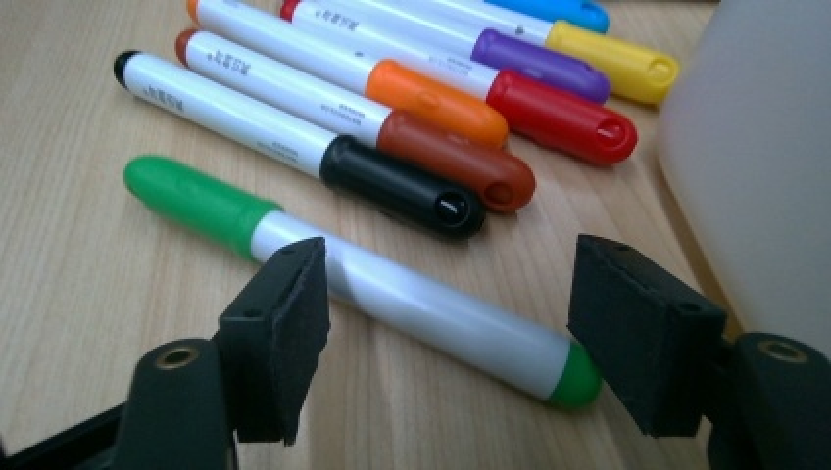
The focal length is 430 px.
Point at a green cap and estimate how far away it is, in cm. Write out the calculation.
Location: (191, 198)
Edges: (185, 225), (208, 177)
Size in the image = sqrt((208 - 185)^2 + (225 - 177)^2) = 53 px
Real size: about 1.4 cm
Distance = focal length * real size / size in the image = 430 * 1.4 / 53 = 11.4 cm
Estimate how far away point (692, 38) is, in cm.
17.2
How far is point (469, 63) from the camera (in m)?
0.139
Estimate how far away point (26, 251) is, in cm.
12.0
